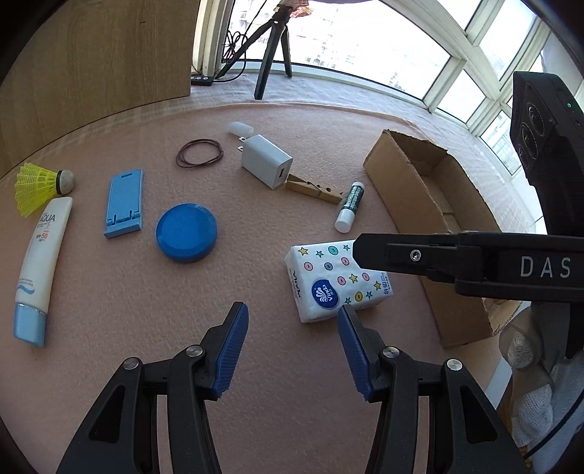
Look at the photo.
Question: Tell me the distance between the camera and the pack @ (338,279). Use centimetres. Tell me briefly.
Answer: Its depth is about 15.5 cm.

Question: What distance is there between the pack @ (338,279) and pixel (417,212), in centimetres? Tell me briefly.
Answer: roughly 12.3 cm

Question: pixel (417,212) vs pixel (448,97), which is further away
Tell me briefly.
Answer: Pixel (448,97).

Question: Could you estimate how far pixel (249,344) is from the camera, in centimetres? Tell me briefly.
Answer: That's 14.4 cm.

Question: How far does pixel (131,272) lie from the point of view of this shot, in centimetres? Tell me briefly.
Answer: 14.2 cm.

